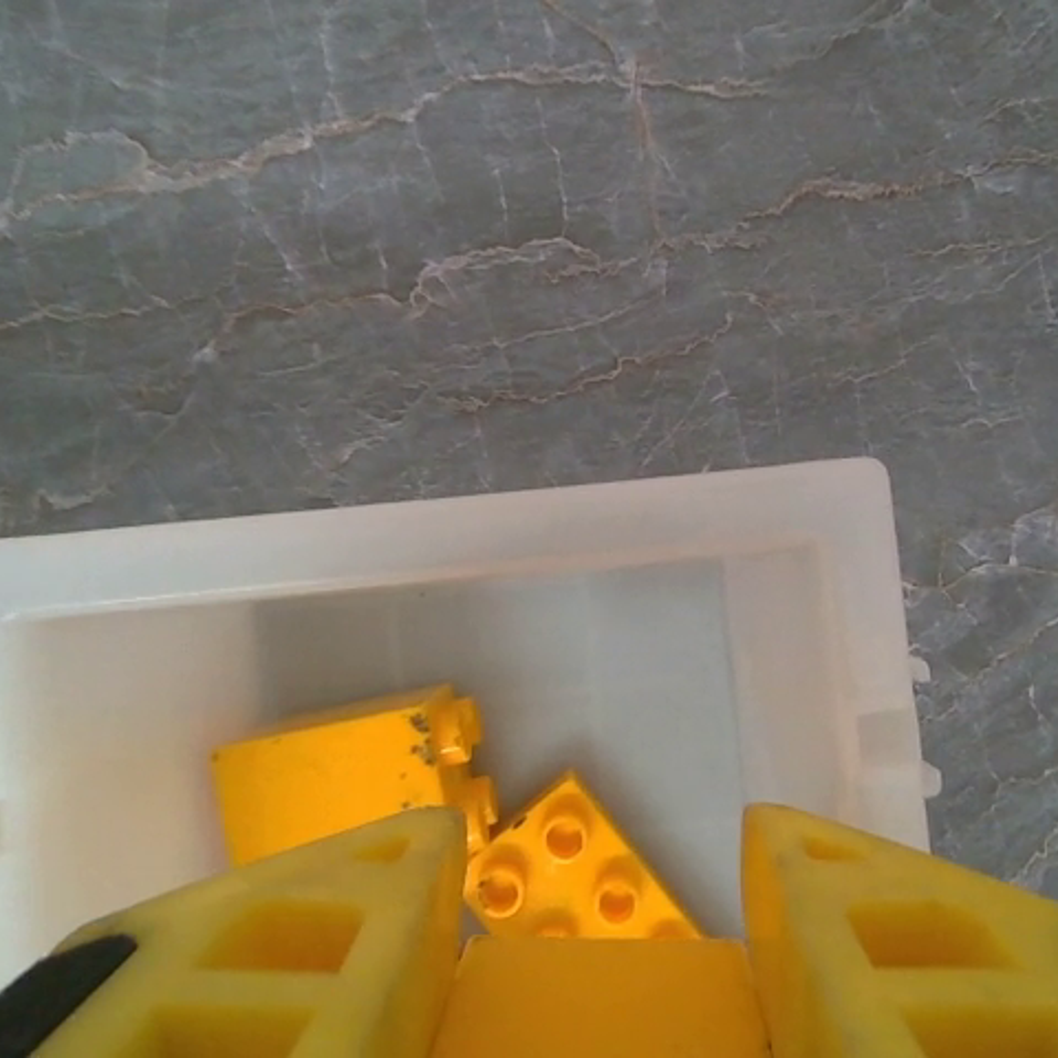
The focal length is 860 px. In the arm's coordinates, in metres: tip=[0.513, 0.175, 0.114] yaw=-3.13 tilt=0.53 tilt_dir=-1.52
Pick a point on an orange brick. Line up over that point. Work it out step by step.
Orange brick: pixel (596, 1006)
Going straight down, the gripper lands at: (617, 722)
Offset right in the picture ≈ -0.001 m
Offset up in the picture ≈ -0.013 m
Picture right, in the arm's axes = (cos(yaw), sin(yaw)) = (cos(-3.13), sin(-3.13)) = (-1.000, -0.012)
Picture up, in the arm's axes = (-sin(yaw), cos(yaw)) = (0.012, -1.000)
Move = offset right × picture right + offset up × picture up = -0.001 × (-1.000, -0.012) + (-0.013) × (0.012, -1.000) = (0.001, 0.013) m
Goal = tip + move = (0.513, 0.175) + (0.001, 0.013) = (0.514, 0.188) m
Distance to move = √(0.001² + 0.013²) = 0.013 m
Lined up before moving (within 0.02 m)? 0.013 < 0.02, so yes
